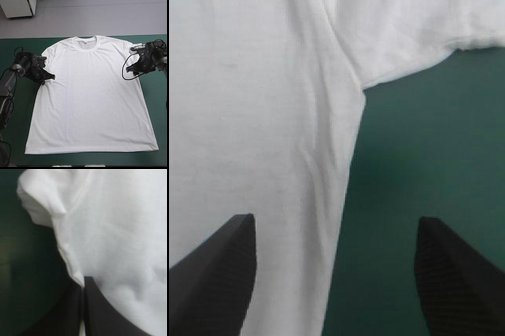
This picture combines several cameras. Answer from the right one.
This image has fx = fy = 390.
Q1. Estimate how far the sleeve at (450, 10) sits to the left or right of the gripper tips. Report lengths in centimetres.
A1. Estimate: 5.2 centimetres right.

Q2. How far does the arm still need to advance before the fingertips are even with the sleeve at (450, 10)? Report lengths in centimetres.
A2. Looks like 8.1 centimetres.

